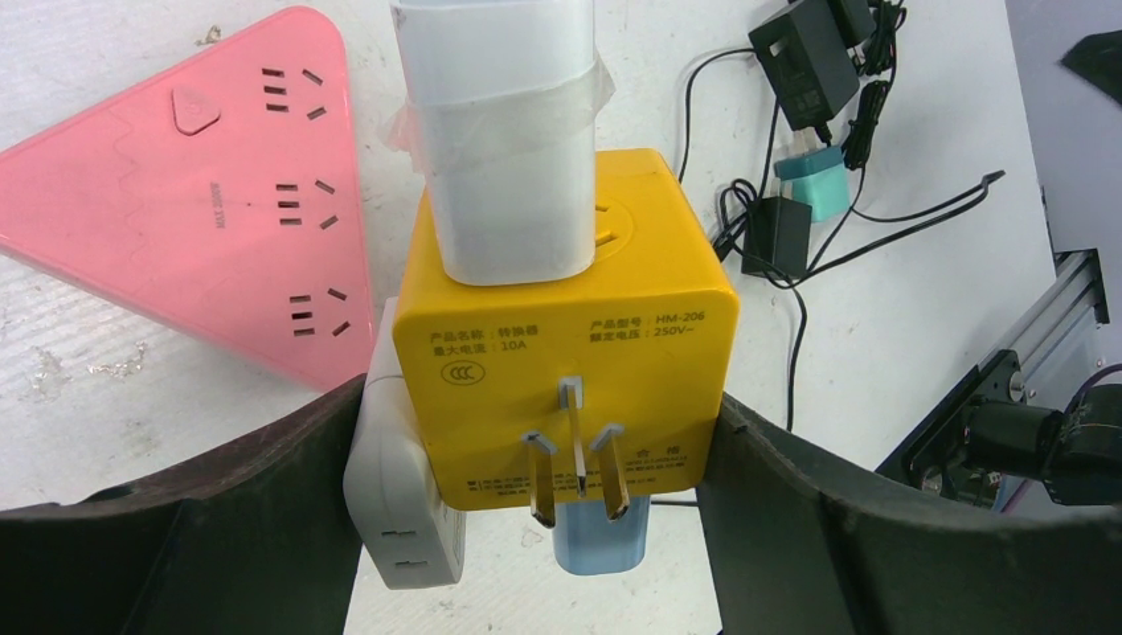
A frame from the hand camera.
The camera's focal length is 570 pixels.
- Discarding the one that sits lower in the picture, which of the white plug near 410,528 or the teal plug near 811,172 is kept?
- the teal plug
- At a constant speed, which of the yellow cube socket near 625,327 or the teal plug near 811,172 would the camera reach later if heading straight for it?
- the teal plug
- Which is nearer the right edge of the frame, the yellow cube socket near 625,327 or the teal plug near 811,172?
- the teal plug
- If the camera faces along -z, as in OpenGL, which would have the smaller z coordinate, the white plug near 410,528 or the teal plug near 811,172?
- the teal plug
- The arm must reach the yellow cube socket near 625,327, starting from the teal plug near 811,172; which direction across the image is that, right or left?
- left
